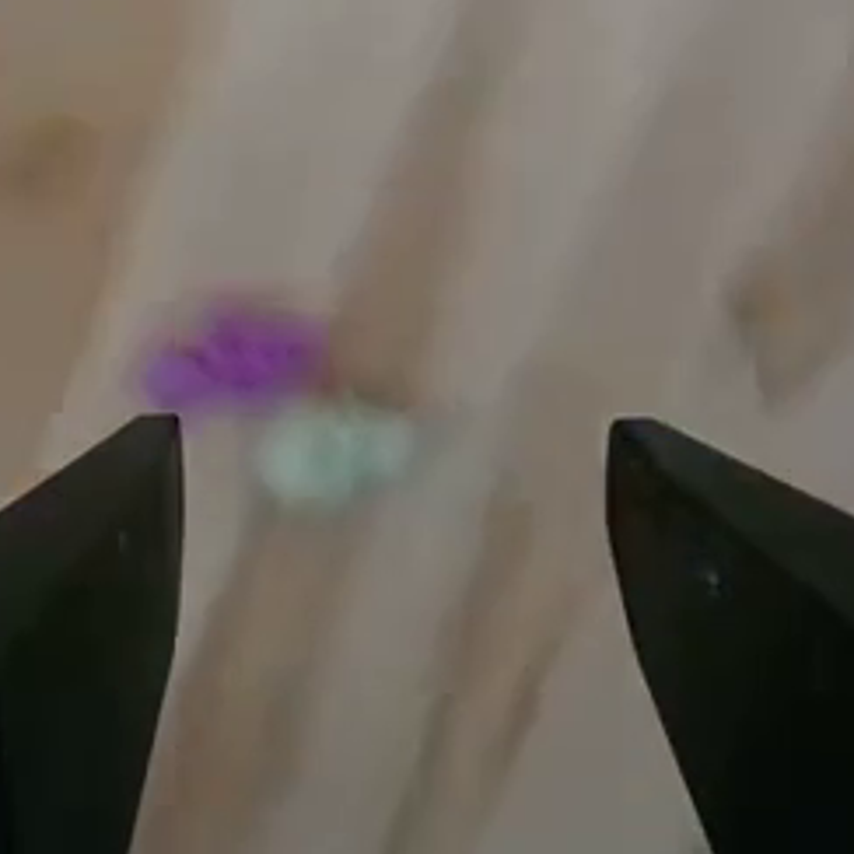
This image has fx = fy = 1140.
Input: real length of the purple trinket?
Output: ~37mm
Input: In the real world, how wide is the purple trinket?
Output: ~23mm
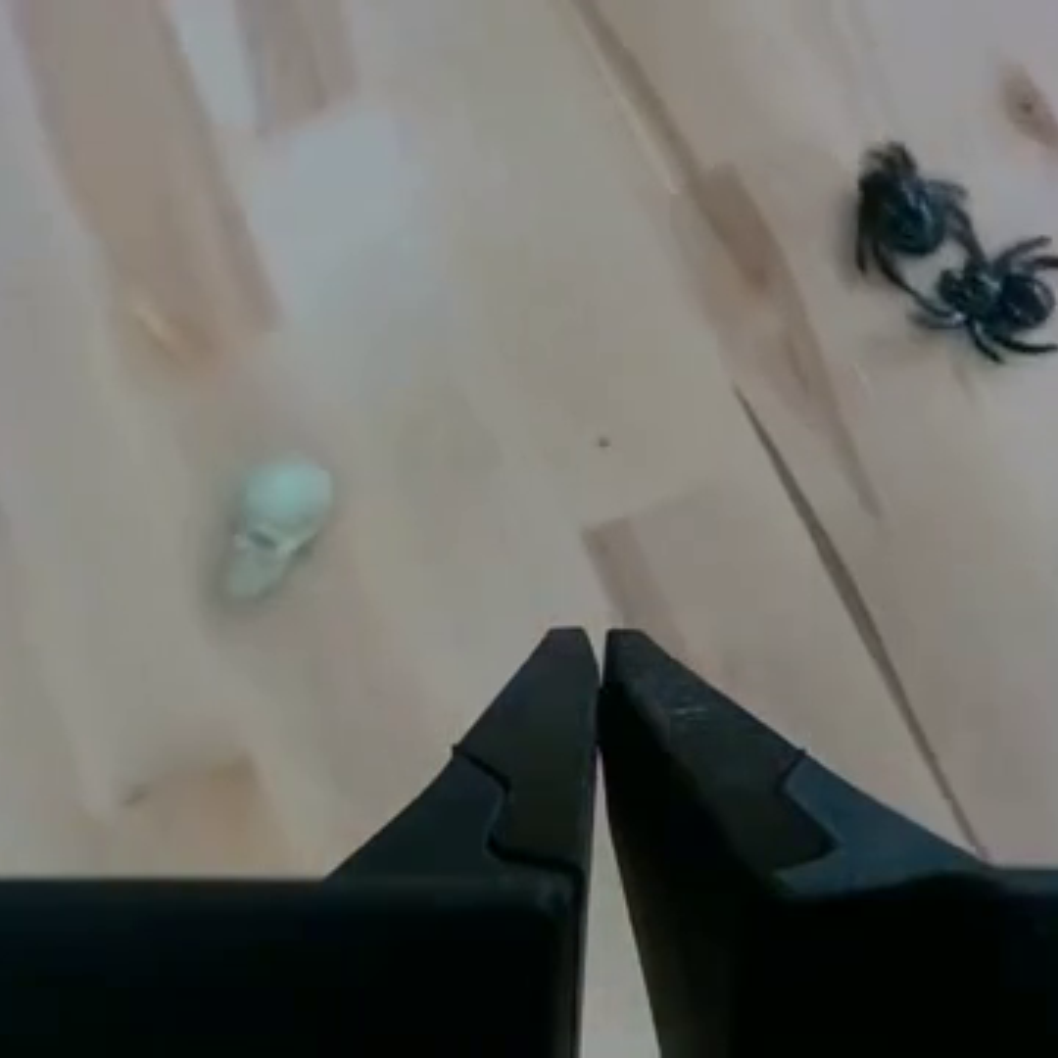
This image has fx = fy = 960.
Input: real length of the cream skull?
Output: ~32mm
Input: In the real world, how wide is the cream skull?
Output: ~18mm
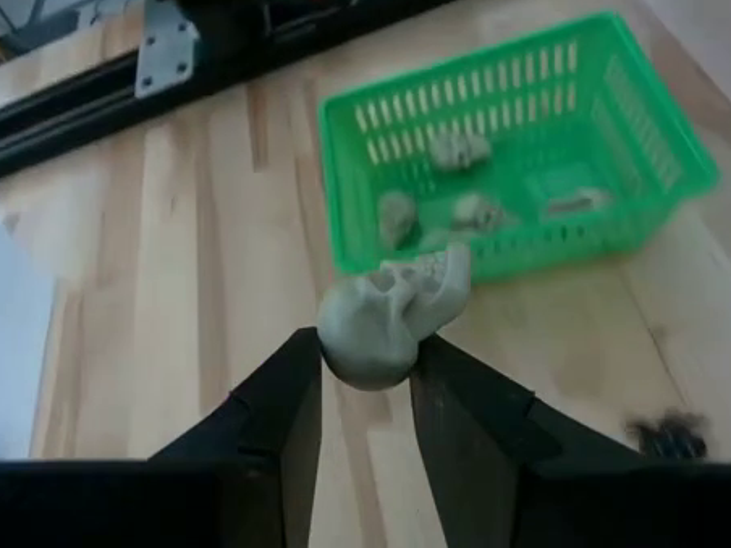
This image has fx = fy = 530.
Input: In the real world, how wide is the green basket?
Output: ~152mm
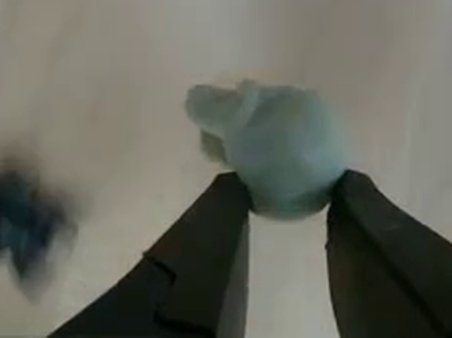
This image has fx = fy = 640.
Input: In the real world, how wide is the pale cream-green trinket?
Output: ~20mm
